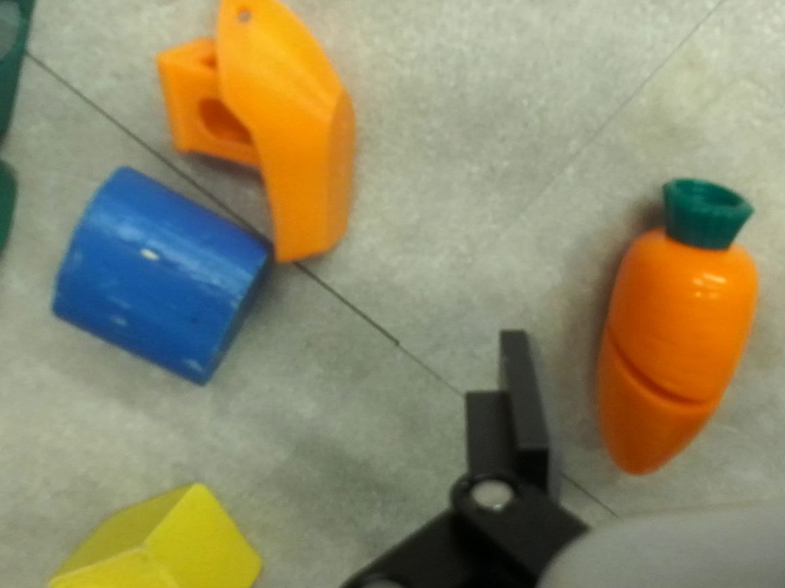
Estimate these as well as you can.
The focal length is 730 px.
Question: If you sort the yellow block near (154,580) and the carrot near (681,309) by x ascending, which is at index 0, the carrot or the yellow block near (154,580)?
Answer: The yellow block

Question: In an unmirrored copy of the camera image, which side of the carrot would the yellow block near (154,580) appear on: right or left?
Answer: Left

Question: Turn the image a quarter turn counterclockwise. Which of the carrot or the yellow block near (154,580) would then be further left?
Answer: The carrot

